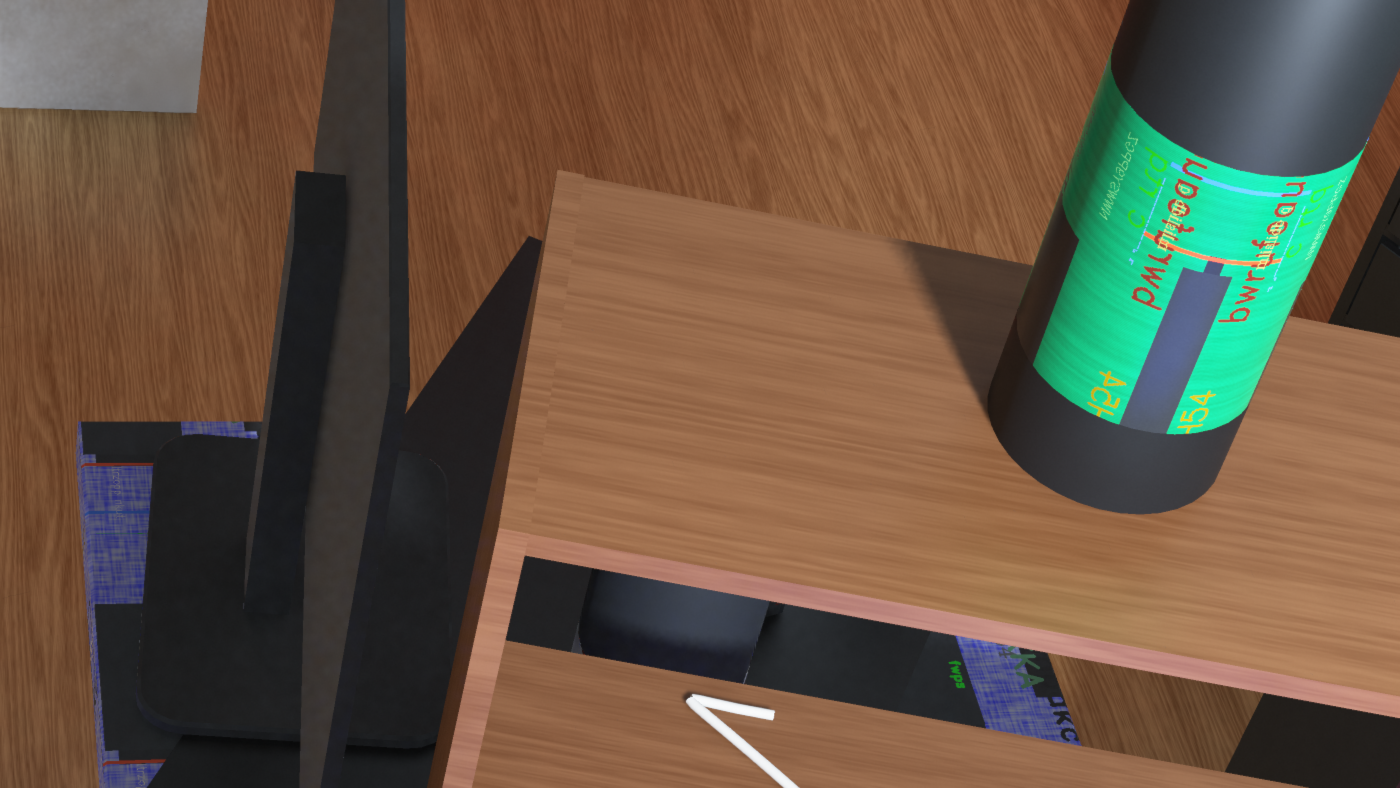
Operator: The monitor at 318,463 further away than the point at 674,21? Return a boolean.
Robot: false
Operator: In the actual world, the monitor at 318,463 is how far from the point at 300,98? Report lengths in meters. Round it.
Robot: 1.9 m
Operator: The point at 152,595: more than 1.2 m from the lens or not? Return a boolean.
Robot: true
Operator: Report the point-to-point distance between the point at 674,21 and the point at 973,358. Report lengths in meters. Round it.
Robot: 2.5 m
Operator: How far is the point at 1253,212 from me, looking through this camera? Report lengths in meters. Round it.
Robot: 0.9 m
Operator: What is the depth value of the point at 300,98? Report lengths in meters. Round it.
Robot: 3.3 m
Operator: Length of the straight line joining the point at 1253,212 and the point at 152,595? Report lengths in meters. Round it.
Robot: 0.8 m
